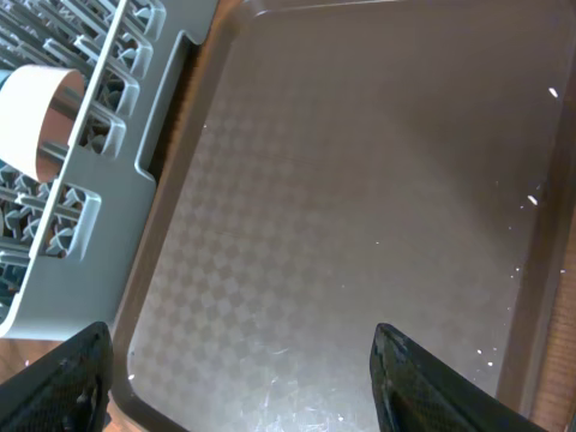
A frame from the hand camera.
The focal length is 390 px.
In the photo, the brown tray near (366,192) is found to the right of the gripper.
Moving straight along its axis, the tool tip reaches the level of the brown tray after 197 millimetres.
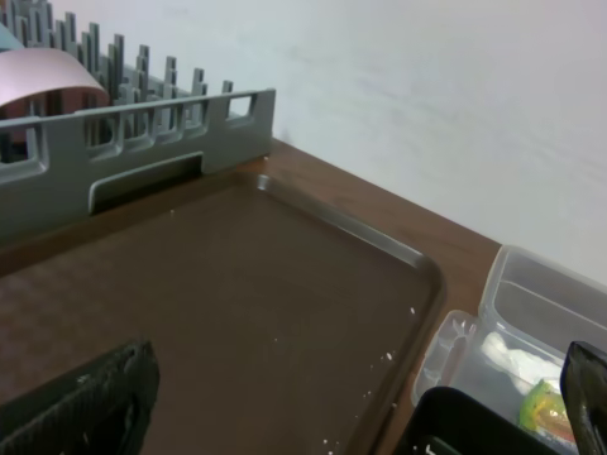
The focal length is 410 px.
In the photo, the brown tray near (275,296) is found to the left of the gripper.
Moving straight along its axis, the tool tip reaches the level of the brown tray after 234 millimetres.
